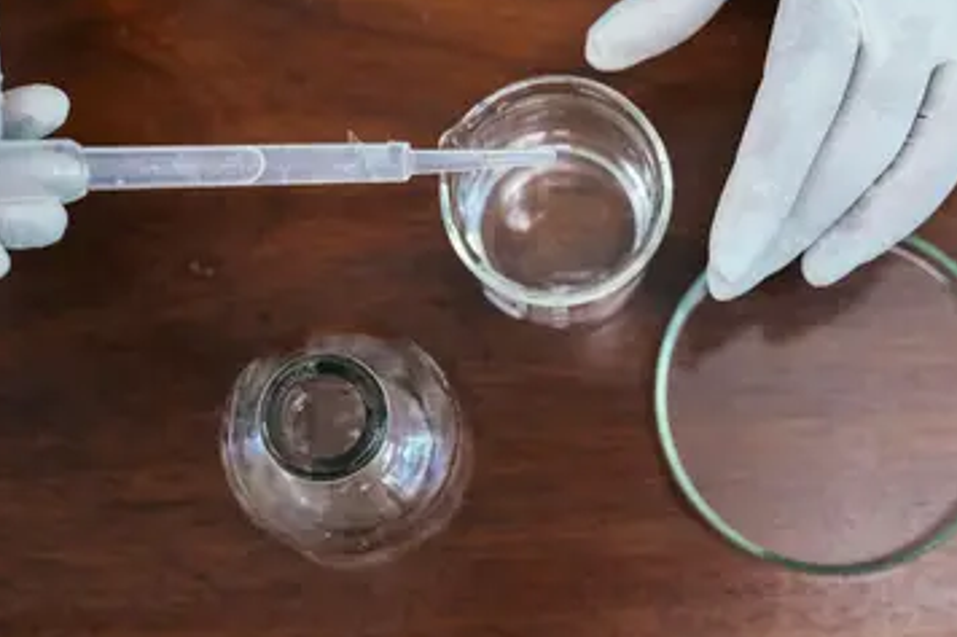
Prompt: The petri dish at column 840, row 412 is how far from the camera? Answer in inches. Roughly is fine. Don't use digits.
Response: Twenty-two inches

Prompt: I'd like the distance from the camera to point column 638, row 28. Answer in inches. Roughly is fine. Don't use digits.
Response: Twenty-one inches

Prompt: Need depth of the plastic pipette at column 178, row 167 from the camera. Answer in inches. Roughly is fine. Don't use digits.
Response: Twenty-one inches

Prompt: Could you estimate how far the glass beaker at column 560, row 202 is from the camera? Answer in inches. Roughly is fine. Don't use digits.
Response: Twenty-two inches

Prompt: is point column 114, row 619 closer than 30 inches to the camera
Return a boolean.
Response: True

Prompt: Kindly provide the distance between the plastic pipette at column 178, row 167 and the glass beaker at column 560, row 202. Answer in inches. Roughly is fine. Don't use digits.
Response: Four inches

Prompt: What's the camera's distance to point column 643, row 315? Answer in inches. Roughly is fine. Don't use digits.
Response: Twenty-two inches

